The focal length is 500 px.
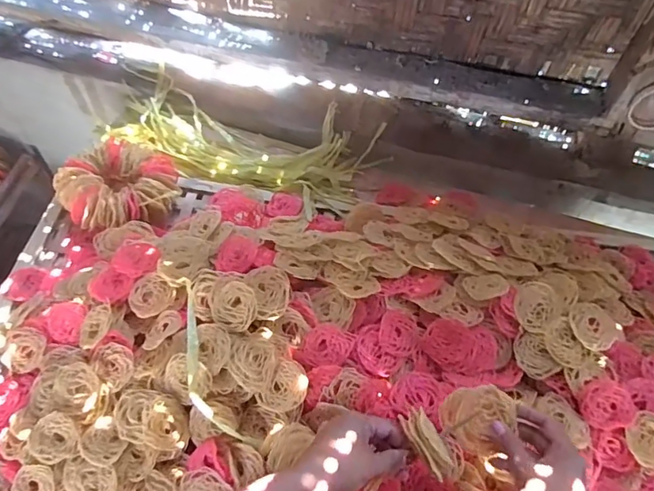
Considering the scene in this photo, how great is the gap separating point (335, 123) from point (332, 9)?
0.675ft

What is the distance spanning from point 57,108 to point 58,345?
70.8 centimetres

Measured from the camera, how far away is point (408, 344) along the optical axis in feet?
2.172

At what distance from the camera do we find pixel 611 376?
25.49 inches

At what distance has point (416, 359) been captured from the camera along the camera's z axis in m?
0.662

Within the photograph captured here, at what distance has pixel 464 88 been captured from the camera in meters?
0.911

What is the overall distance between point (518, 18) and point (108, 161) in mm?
753

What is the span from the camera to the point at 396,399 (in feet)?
2.056

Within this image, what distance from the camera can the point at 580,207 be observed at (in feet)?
3.211

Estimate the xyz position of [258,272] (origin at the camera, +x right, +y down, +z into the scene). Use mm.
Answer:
(-93, 36, 671)

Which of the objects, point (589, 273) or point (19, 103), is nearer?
point (589, 273)

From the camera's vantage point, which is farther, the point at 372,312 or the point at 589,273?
the point at 589,273

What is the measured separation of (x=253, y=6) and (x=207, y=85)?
0.612ft

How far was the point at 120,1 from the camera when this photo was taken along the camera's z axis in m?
0.984

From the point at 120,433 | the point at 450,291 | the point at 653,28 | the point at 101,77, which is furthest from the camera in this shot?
the point at 101,77

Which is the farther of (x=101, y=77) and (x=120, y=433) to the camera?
(x=101, y=77)

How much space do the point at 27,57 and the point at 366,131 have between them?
75.5 cm

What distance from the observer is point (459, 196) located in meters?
0.947

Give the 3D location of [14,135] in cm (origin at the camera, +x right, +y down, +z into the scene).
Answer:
(-79.6, -28.2, 126.4)

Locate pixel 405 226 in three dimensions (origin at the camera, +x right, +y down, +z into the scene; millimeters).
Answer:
(125, -30, 787)

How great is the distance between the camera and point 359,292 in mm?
676

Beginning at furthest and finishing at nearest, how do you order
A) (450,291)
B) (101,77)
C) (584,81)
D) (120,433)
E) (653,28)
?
(101,77)
(584,81)
(653,28)
(450,291)
(120,433)

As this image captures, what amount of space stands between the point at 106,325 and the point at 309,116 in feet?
1.914
